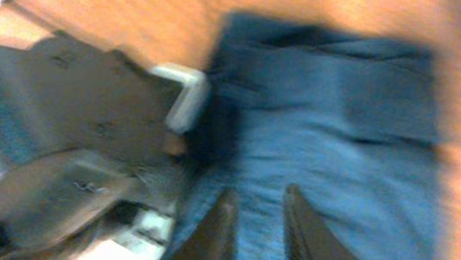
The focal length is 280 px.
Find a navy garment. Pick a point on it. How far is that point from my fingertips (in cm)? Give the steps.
Where the fingertips would meet: pixel (258, 208), depth ≈ 9.5 cm
Navy garment: pixel (319, 121), depth ≈ 27.3 cm
Forward = object depth - fingertip depth = 27.3 - 9.5 = 17.8 cm
Right of the fingertips ≈ 5.9 cm
Down from the fingertips ≈ -2.0 cm
Distance = √(forward² + right² + down²) = √(17.8² + 5.9² + (-2.0)²) = 18.9 cm
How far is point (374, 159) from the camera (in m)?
0.263
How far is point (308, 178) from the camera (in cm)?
27.1
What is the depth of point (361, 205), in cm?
26.1
